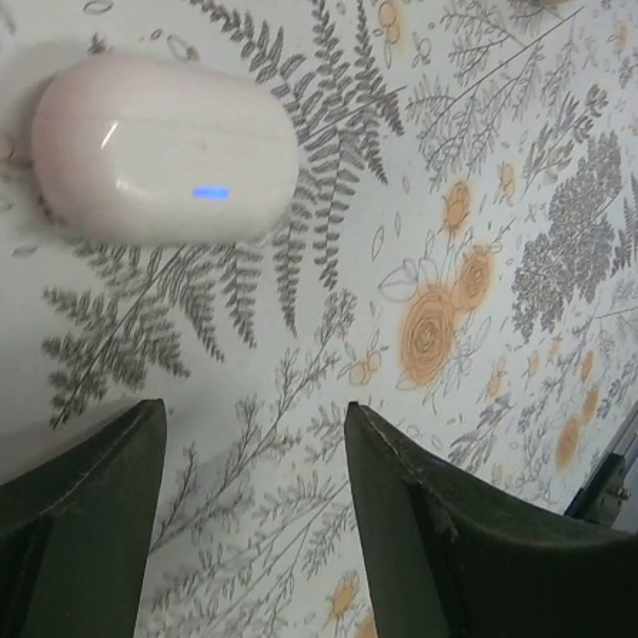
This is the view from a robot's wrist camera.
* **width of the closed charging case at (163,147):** 3.9 cm
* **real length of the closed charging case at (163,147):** 6.3 cm
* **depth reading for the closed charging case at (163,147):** 11.6 cm
